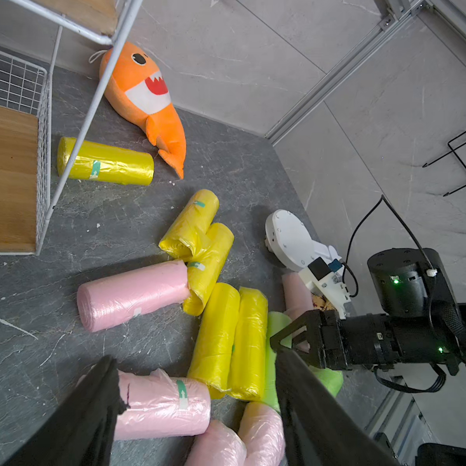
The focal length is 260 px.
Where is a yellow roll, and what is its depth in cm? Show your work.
Location: (213, 348)
Opposite edges: (197, 337), (233, 343)
Size in pixels = sqrt((233 - 197)^2 + (343 - 337)^2) = 36 px
True size: about 4.7 cm
Distance = focal length * true size / size in pixels = 260 * 4.7 / 36 = 33.9 cm
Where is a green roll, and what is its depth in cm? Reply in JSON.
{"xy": [278, 321], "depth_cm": 41.0}
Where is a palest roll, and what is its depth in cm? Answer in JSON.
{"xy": [166, 402], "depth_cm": 26.0}
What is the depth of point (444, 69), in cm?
59.2
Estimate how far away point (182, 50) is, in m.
0.543
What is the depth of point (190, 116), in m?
0.634
